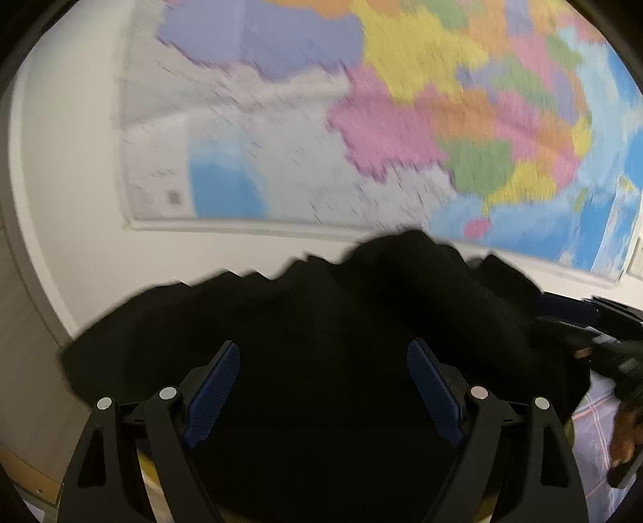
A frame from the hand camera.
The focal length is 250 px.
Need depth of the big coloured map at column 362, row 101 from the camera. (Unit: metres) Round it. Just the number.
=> 0.19
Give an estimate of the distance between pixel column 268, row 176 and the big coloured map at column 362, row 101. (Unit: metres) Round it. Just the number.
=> 0.13
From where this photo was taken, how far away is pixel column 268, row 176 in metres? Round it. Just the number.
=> 0.25
